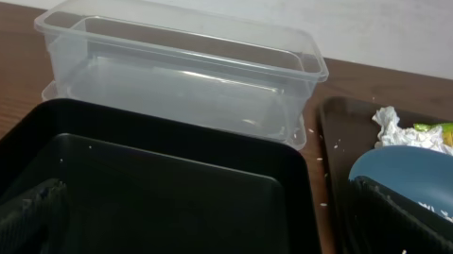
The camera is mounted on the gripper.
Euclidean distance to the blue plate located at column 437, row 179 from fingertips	33.4 centimeters
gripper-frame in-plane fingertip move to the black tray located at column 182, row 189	left: 2.1 centimeters and down: 14.7 centimeters
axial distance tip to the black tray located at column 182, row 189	15.0 centimeters
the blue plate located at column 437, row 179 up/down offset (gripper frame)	down: 15.5 centimeters
